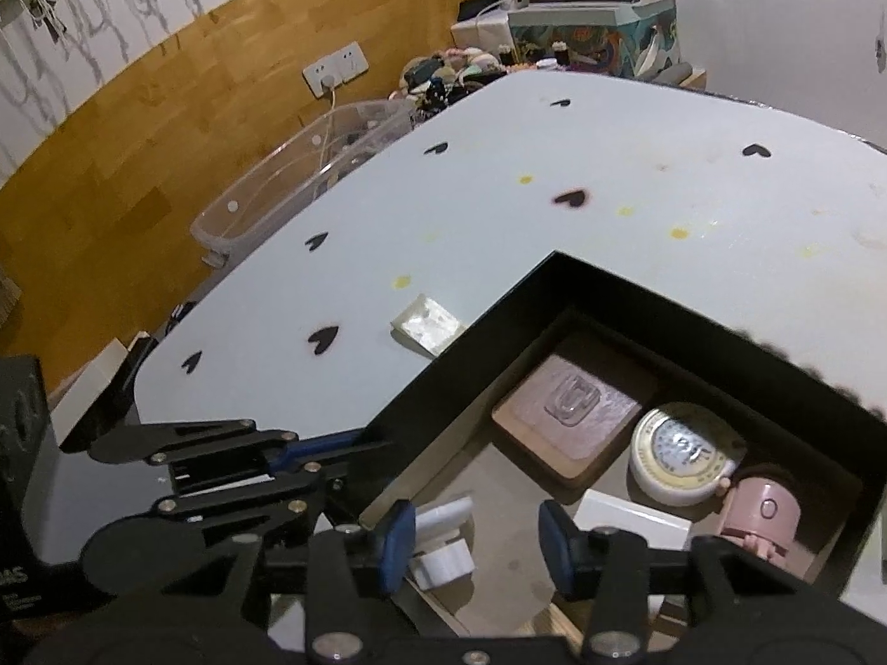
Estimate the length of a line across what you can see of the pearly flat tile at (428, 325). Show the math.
Physical size: about 3.2 cm
Endpoints: (415, 342), (443, 307)
Apparent size = sqrt((443 - 415)^2 + (342 - 307)^2) = 45 px
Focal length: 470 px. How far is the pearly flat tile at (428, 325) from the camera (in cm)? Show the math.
Depth = focal length * physical size / apparent size = 470 * 3.2 / 45 = 33.4 cm
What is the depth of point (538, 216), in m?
0.372
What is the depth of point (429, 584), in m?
0.202
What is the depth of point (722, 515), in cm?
19.3
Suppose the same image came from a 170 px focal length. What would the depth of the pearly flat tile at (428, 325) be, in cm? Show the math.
Depth = focal length * physical size / apparent size = 170 * 3.2 / 45 = 12.1 cm
